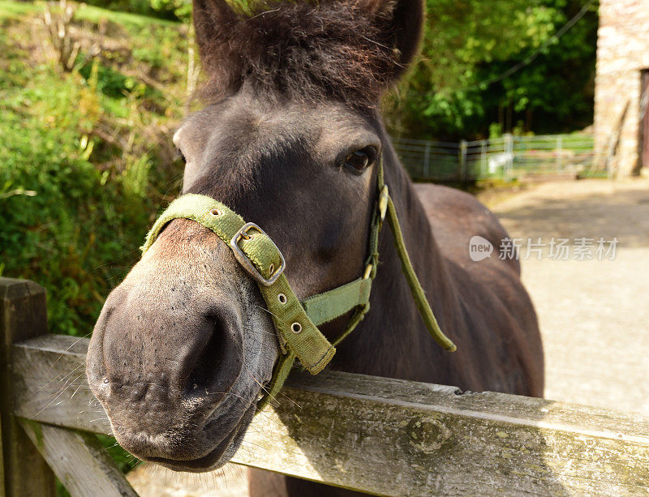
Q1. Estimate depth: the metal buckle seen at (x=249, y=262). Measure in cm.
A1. 58.1

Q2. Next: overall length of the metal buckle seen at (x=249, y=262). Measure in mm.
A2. 45

